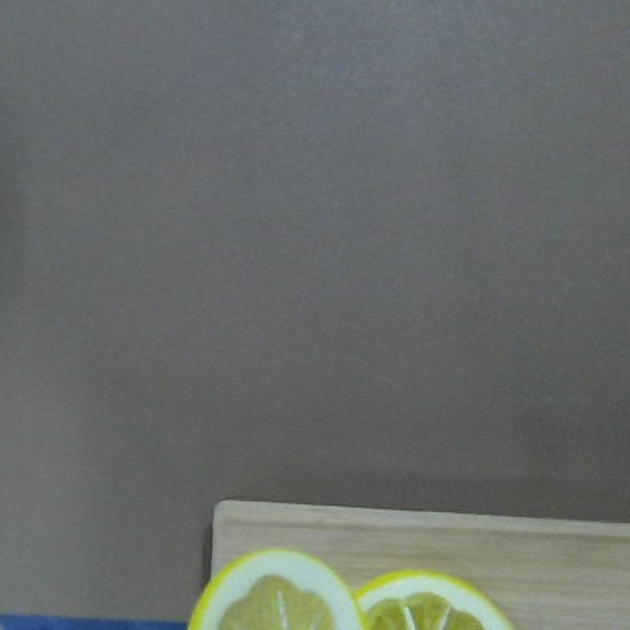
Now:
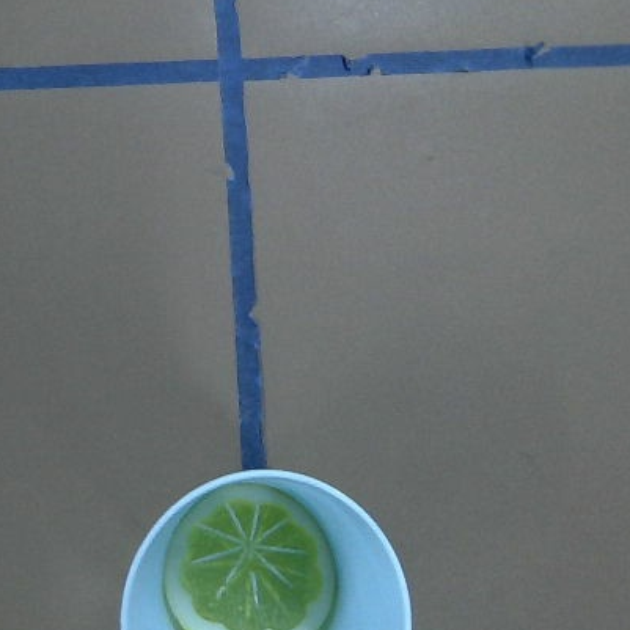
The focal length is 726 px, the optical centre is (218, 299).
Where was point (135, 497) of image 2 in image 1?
out of view
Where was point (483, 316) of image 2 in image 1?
out of view
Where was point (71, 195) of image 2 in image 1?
out of view
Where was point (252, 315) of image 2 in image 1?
out of view
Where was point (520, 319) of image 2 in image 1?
out of view
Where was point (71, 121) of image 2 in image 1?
out of view
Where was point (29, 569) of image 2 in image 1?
out of view
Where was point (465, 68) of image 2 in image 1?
out of view
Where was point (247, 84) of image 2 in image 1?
out of view
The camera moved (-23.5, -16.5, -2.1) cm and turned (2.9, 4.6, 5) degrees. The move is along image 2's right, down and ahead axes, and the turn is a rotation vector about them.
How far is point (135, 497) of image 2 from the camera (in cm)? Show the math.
Match in image 1: out of view, so can't triangulate
Depth by eye: about 27.4 cm
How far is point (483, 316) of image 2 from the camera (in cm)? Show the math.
Match in image 1: out of view, so can't triangulate
Depth by eye: about 28.9 cm
